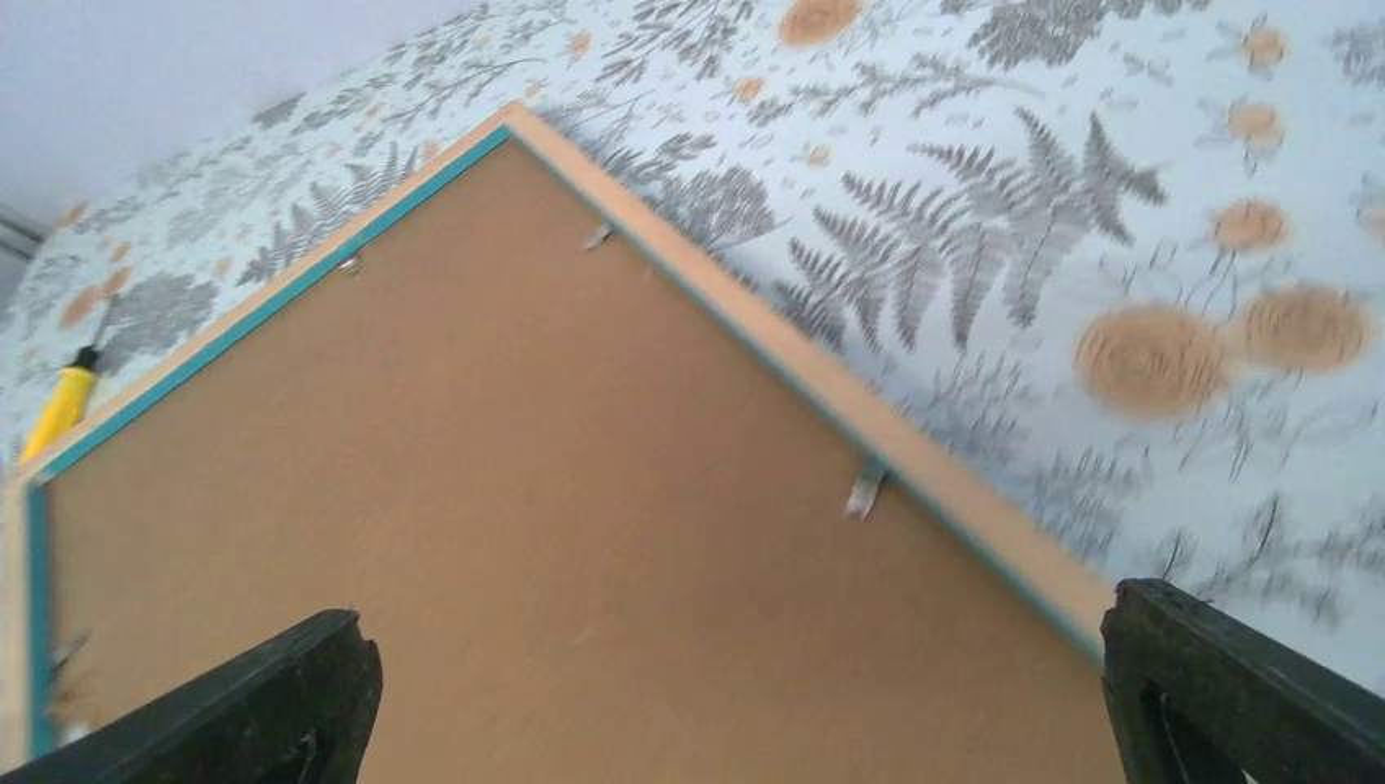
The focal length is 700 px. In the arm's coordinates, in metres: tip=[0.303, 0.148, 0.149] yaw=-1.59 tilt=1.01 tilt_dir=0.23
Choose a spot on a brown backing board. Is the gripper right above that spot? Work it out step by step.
Brown backing board: pixel (492, 456)
Spot straight below the gripper: (885, 725)
Error right in the image ≈ -0.150 m
Error up in the image ≈ 0.108 m
Image right, in the arm's axes = (cos(yaw), sin(yaw)) = (cos(-1.59), sin(-1.59)) = (-0.019, -1.000)
Image up, in the arm's axes = (-sin(yaw), cos(yaw)) = (1.000, -0.019)
Move = error right × image right + error up × image up = -0.150 × (-0.019, -1.000) + 0.108 × (1.000, -0.019) = (0.111, 0.148) m
Goal = tip + move = (0.303, 0.148) + (0.111, 0.148) = (0.414, 0.296) m
Distance to move = √(0.111² + 0.148²) = 0.185 m
Lined up (within 0.02 m)? 0.185 ≥ 0.02, so no
